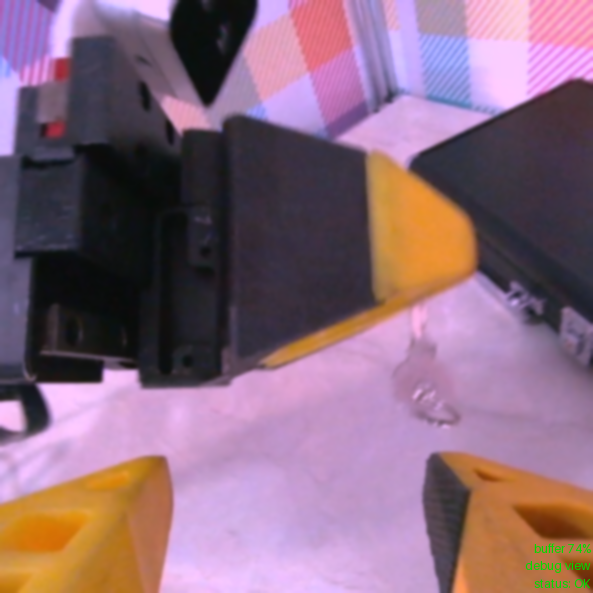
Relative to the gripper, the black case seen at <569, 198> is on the right.
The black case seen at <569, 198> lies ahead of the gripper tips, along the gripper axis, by 30.4 centimeters.
